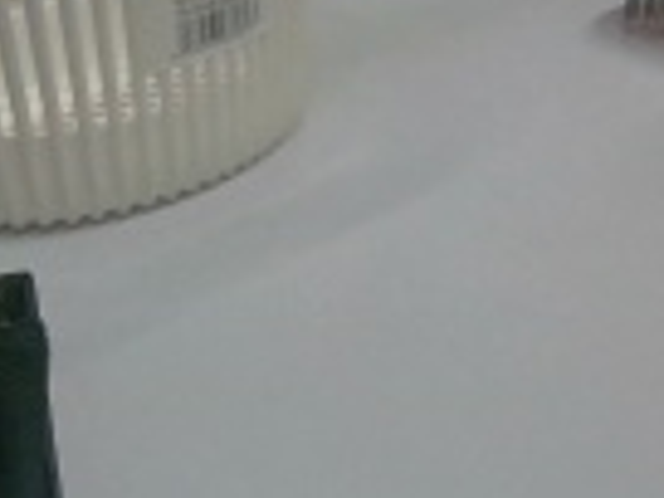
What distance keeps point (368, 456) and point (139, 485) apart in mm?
48

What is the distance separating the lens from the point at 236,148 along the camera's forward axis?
1.106 feet

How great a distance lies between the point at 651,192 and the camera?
1.082ft

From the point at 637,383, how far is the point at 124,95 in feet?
0.515

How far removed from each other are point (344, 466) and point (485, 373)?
0.046 meters

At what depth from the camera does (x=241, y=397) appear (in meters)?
0.250

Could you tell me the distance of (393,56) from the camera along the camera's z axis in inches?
16.96

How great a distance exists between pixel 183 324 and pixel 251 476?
0.059 m

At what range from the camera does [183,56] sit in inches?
11.95

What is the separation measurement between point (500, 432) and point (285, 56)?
0.156 metres

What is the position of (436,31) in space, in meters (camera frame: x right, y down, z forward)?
(0.046, -0.093, 0.456)

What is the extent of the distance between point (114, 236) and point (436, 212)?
0.308 feet

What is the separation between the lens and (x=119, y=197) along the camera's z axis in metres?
0.316

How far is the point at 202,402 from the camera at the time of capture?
249 millimetres

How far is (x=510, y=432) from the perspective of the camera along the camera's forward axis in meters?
0.235

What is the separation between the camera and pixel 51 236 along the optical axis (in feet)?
1.033

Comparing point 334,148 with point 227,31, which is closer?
point 227,31

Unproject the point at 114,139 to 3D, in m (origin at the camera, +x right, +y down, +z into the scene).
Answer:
(-0.058, -0.030, 0.304)

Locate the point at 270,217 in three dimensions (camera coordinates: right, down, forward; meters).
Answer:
(-0.017, -0.009, 0.322)
